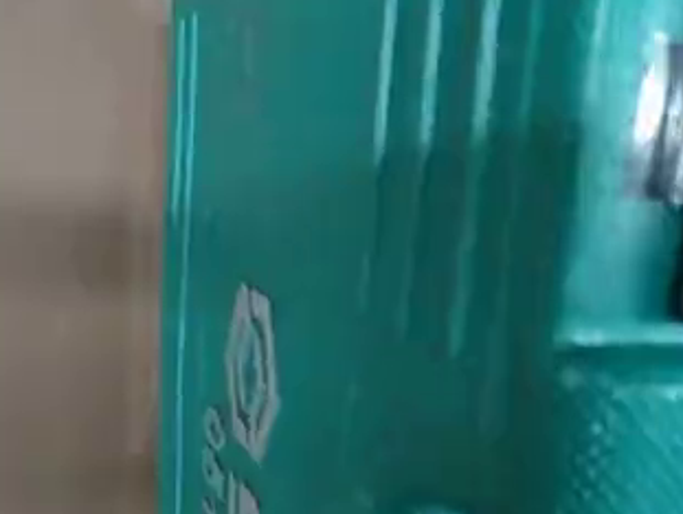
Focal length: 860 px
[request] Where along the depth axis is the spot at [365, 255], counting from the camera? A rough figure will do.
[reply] 15 cm
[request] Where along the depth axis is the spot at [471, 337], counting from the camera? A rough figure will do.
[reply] 12 cm
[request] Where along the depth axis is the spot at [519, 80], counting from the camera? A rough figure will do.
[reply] 11 cm
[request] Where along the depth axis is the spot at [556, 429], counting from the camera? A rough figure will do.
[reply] 10 cm
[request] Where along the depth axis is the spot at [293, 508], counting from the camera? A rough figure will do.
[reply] 17 cm
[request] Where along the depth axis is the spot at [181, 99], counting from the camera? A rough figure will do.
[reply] 27 cm
